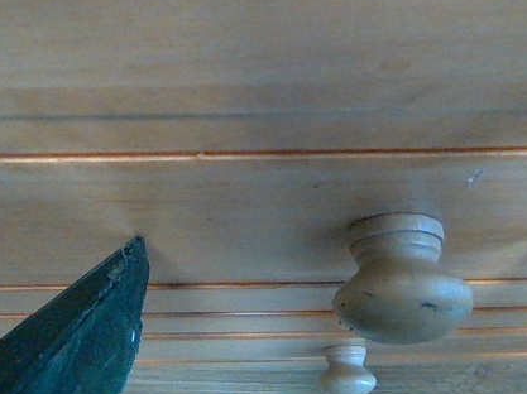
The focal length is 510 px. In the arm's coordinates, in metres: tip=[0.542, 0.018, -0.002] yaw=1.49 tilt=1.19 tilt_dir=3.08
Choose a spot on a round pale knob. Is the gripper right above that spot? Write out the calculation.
Round pale knob: pixel (346, 380)
Going straight down, the gripper lands at: (341, 246)
Offset right in the picture: about 0.007 m
Offset up in the picture: about 0.005 m (measured in the arm's xy plane; from this camera angle, the point appears below the landing spot)
Picture right, in the arm's axes = (cos(yaw), sin(yaw)) = (cos(1.49), sin(1.49)) = (0.081, 0.997)
Picture up, in the arm's axes = (-sin(yaw), cos(yaw)) = (-0.997, 0.081)
Move = offset right * picture right + offset up * picture up = 0.007 * (0.081, 0.997) + 0.005 * (-0.997, 0.081) = (-0.004, 0.007) m
Target = tip + move = (0.542, 0.018) + (-0.004, 0.007) = (0.538, 0.025) m
Distance to move = sqrt((-0.004)^2 + 0.007^2) = 0.008 m
Lined up (within 0.02 m)? 0.008 < 0.02, so yes
